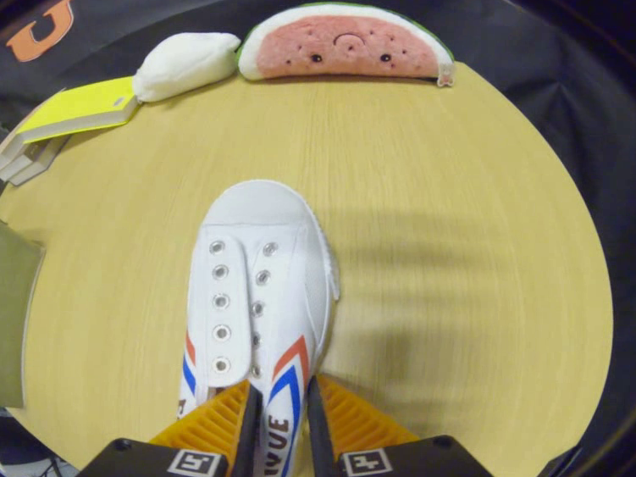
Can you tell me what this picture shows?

A gripper is at a white lace-less shoe with red and blue stripes on a pale wooden table, with a watermelon plush, a white object and some books toward the far edge.

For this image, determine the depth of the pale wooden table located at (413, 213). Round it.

About 8 inches

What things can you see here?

White shoe, watermelon plush, books, white object, wooden table, gripper

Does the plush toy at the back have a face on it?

Yes, it has a little face on it.

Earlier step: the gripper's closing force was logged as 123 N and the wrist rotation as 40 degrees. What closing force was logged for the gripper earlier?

The logged closing force was 123 N.

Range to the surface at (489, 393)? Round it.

About 5 inches

